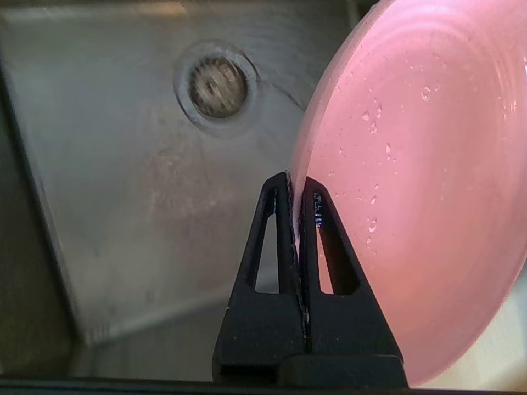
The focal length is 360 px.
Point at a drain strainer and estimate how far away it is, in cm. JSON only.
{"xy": [218, 87], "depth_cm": 48.6}
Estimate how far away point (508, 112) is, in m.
0.200
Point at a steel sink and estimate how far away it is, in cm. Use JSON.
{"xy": [134, 181], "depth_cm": 44.1}
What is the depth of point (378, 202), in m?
0.176
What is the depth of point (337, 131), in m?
0.148
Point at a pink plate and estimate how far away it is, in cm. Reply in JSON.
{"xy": [429, 181], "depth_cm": 19.3}
